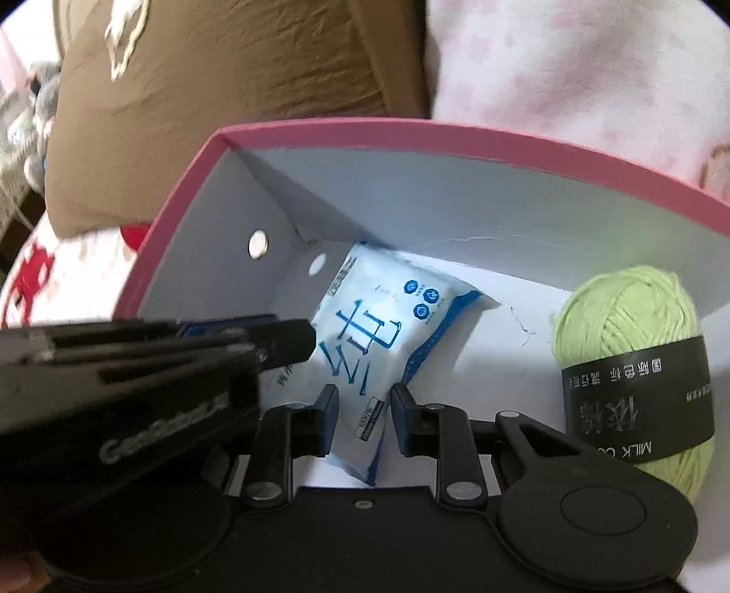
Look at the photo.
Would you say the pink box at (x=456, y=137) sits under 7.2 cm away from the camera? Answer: no
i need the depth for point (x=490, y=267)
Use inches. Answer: 7.4 in
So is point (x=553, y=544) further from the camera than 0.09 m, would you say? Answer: no
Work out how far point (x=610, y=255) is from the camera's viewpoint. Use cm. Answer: 12.4 cm
